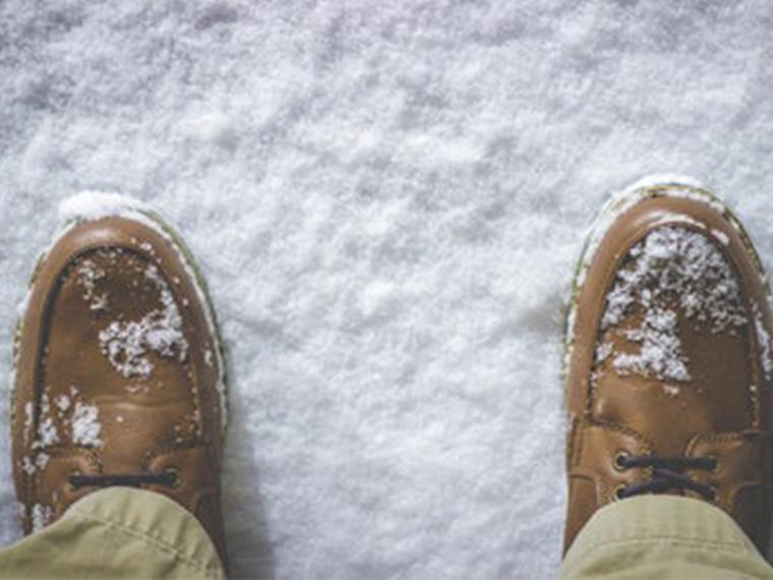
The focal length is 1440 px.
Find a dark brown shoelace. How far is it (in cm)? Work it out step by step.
Pixel: (125, 479)
Edge pixels: (70, 481), (177, 477)
Size in the image = sqrt((177 - 70)^2 + (481 - 477)^2) = 107 px
True size ≈ 5.4 cm
Depth = focal length * true size / size in the image = 1440 * 5.4 / 107 = 72.7 cm
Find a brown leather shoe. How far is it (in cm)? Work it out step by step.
Pixel: (116, 372)
Edge pixels: (116, 217), (119, 482)
Size in the image = sqrt((119 - 116)^2 + (482 - 217)^2) = 265 px
True size ≈ 13.6 cm
Depth = focal length * true size / size in the image = 1440 * 13.6 / 265 = 73.9 cm
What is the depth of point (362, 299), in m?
0.757
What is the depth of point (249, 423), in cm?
76.5
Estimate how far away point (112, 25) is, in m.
0.748
